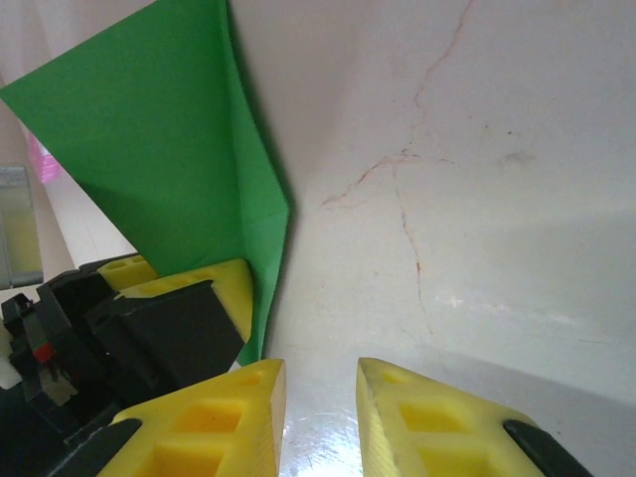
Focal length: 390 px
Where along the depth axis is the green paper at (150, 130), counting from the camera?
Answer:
15.8cm
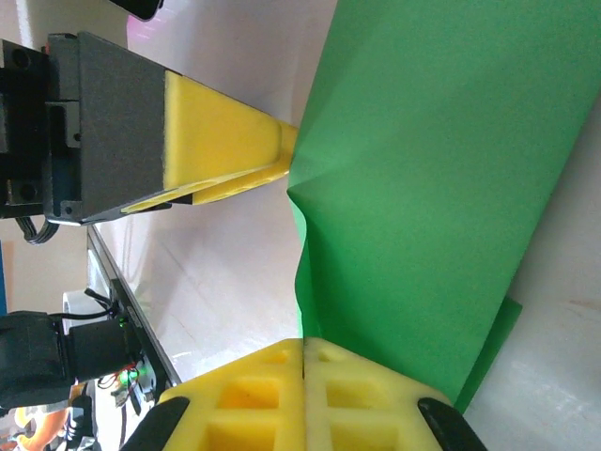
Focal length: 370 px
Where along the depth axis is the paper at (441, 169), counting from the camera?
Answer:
11.5cm
